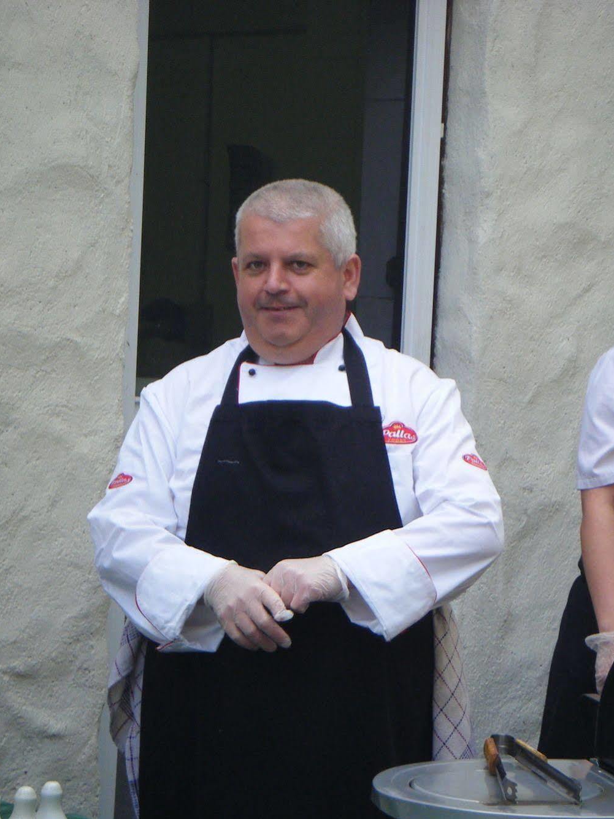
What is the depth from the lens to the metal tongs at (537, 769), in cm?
785.4
